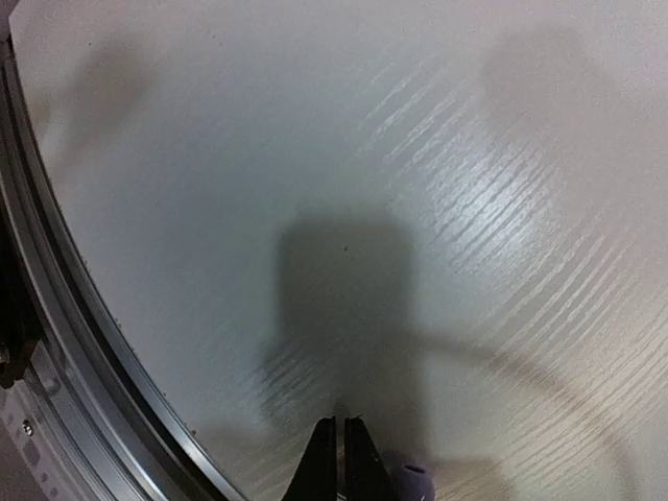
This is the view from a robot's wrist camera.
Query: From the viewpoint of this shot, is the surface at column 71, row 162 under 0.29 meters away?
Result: yep
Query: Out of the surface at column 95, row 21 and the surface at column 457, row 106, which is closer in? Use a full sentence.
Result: Of the two, the surface at column 95, row 21 and the surface at column 457, row 106, the one nearest the camera is the surface at column 457, row 106.
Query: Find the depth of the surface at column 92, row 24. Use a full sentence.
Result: The range from the camera to the surface at column 92, row 24 is 0.125 meters.
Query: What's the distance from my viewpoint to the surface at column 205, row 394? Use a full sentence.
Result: From where the picture was taken, the surface at column 205, row 394 is about 0.106 meters away.
